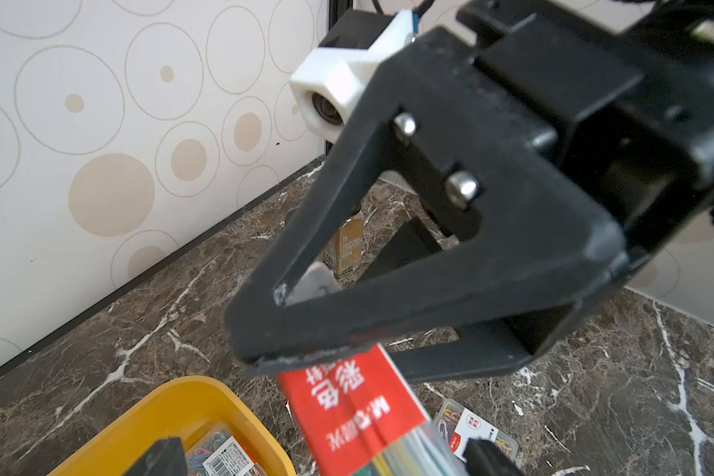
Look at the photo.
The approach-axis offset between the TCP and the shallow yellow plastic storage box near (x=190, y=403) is 17.5 centimetres.
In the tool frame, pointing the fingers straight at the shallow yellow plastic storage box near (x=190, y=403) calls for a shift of 12.2 centimetres left and 17.8 centimetres down.
